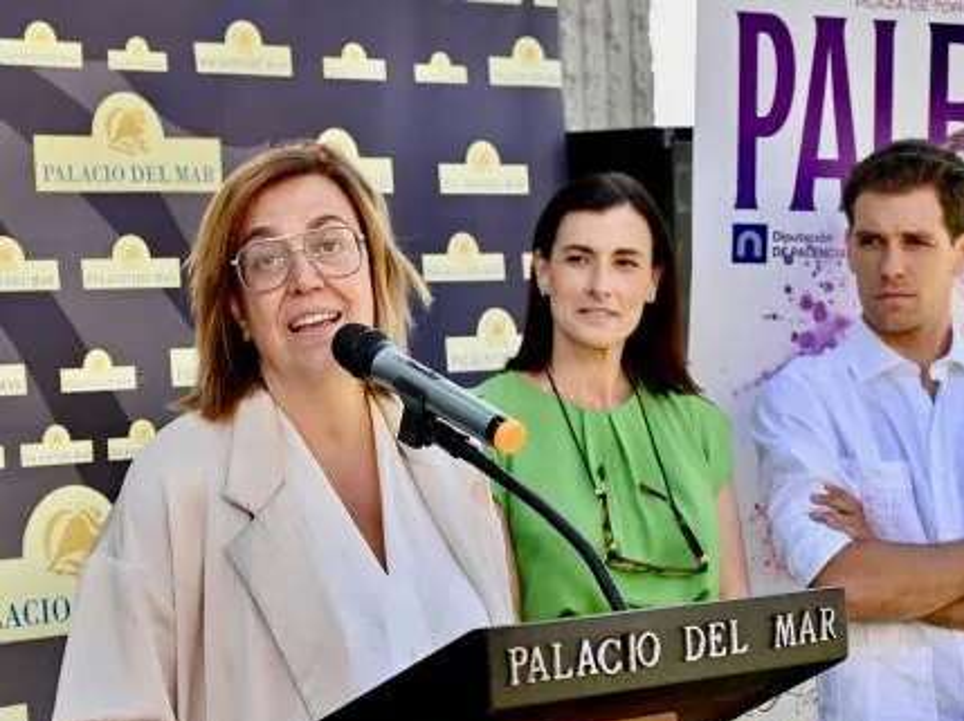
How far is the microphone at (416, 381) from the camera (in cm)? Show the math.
Opposite edges: (336, 331), (518, 451)
Actual size across the line of sight: about 22.7 cm
Size in pixels = sqrt((518 - 336)^2 + (451 - 331)^2) = 218 px
Focal length: about 4660 px
Depth = focal length * actual size / size in pixels = 4660 * 22.7 / 218 = 485.2 cm
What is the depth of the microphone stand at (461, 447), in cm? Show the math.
Opposite edges: (402, 419), (625, 601)
Actual size across the line of sight: about 30.1 cm
Size in pixels = sqrt((625 - 402)^2 + (601 - 419)^2) = 288 px
Depth = focal length * actual size / size in pixels = 4660 * 30.1 / 288 = 487.0 cm
